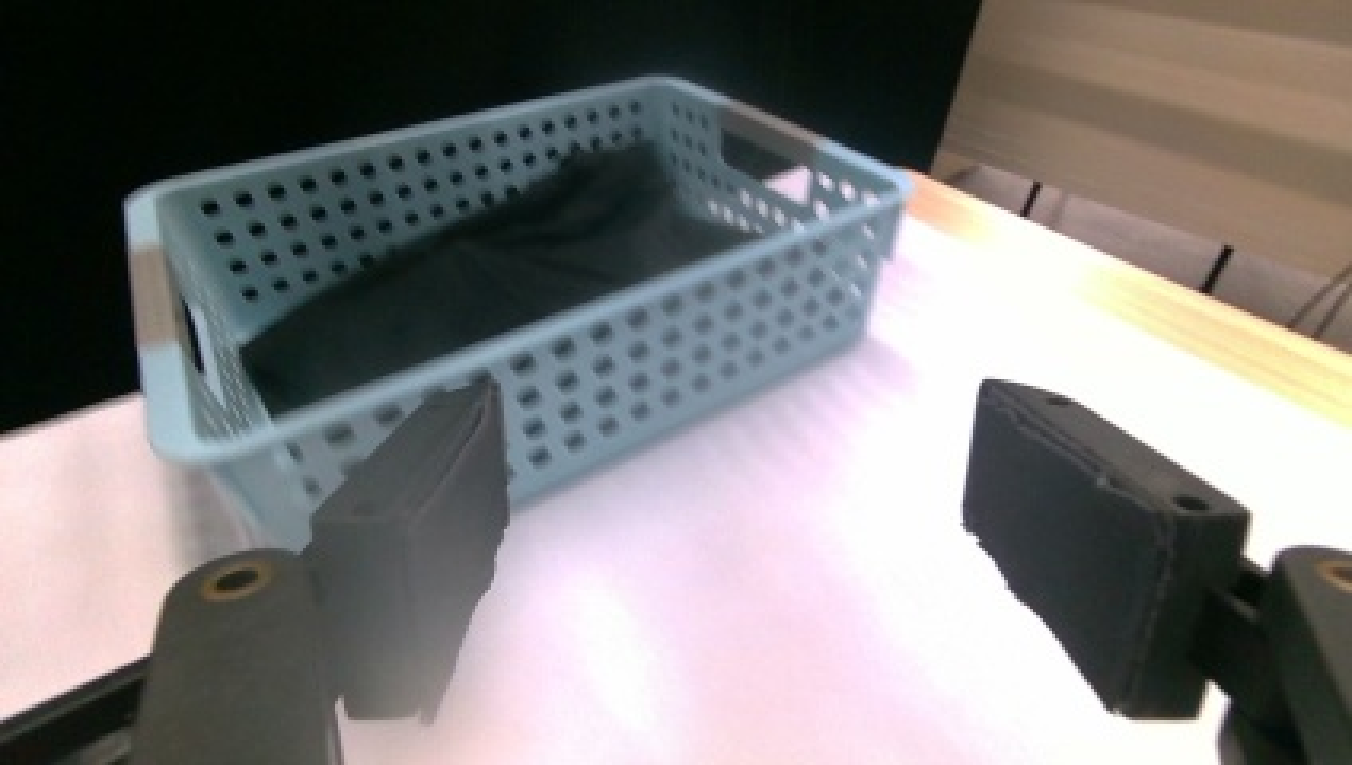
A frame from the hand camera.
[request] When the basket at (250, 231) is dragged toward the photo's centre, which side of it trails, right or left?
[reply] left
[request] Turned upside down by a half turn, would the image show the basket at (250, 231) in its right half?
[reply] yes
